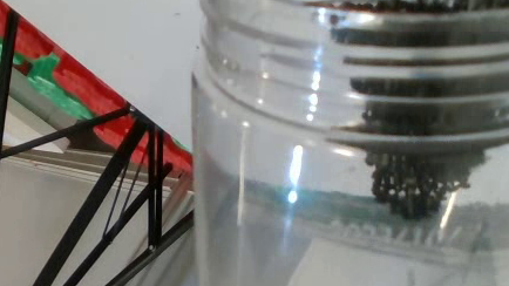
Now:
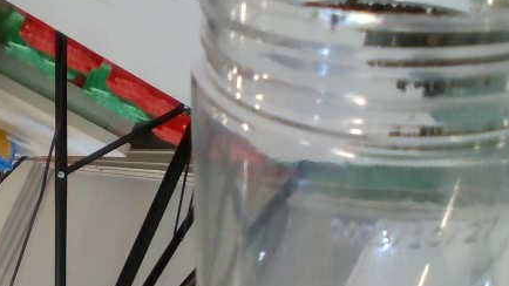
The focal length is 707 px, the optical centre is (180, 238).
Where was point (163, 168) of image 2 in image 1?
[98, 170]
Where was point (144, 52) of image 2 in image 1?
[98, 42]
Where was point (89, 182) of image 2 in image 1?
[20, 176]
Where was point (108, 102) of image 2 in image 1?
[52, 94]
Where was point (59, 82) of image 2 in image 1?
[4, 65]
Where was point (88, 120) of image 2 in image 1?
[29, 109]
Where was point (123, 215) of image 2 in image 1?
[52, 213]
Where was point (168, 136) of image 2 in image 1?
[108, 138]
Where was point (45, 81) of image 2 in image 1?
out of view
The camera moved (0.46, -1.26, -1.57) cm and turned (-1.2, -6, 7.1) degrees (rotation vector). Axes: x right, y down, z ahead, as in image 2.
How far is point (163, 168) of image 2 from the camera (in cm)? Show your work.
In image 1: (98, 170)
Lens distortion: small
Corrected for the turn = (98, 170) rotated by (1.2, 6, -7.1) degrees = (163, 162)
Disparity in y = 162 - 168 = -6 px, too small to triangulate
Depth ≈ 177.1 cm
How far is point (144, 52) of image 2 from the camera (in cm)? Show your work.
In image 1: (98, 42)
Lens distortion: small
Corrected for the turn = (98, 42) rotated by (1.2, 6, -7.1) degrees = (148, 35)
Disparity in y = 35 - 52 = -17 px
Pixels from centre = 35 - 238 = -203 px
Depth = (focal length × move down - pixels from centre × move ahead) / disparity = (707 × (-1.26) - (-203) × (-1.57)) / (-17) = (-890.82 - 318.71) / (-17) = -1209.53 / (-17) = 71.1 cm
